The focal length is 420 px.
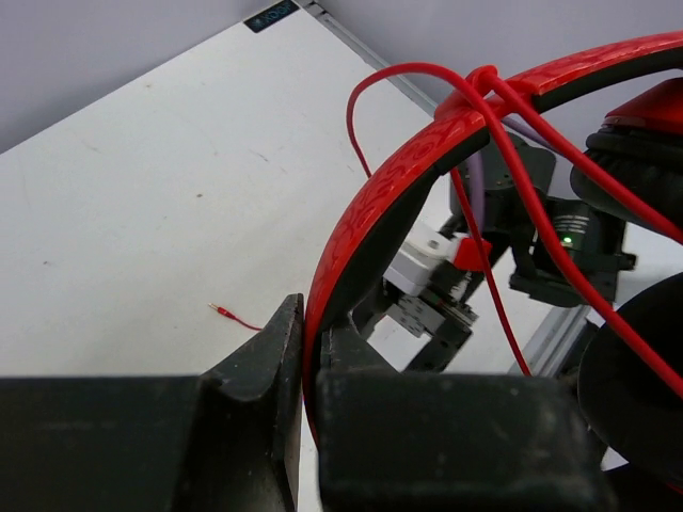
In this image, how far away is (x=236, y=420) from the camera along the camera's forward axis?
0.154 ft

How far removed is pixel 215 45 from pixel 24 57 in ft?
0.92

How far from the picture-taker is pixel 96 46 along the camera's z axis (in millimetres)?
549

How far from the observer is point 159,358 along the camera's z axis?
0.50 m

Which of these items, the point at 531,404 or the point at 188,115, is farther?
the point at 188,115

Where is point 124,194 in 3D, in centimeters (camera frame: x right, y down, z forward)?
(-28.4, -8.9, 56.6)

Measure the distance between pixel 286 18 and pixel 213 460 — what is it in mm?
823

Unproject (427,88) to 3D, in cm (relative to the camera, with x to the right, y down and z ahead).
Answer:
(16.9, -31.0, 75.2)

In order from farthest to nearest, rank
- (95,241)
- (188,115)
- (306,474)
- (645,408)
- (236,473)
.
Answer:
(188,115)
(95,241)
(306,474)
(645,408)
(236,473)

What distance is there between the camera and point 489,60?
2.155 ft

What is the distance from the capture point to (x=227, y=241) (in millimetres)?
571

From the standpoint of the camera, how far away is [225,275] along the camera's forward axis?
0.55m

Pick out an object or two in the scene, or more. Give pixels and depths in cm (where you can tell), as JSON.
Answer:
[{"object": "black-and-red headband", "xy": [384, 203], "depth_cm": 10.4}, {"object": "thin red cable", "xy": [534, 213]}]

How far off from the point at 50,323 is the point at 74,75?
1.079ft

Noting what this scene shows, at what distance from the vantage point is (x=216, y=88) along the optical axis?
654mm

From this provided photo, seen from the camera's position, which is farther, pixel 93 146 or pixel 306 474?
pixel 93 146

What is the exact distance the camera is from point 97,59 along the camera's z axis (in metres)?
0.56

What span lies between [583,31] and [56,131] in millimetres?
728
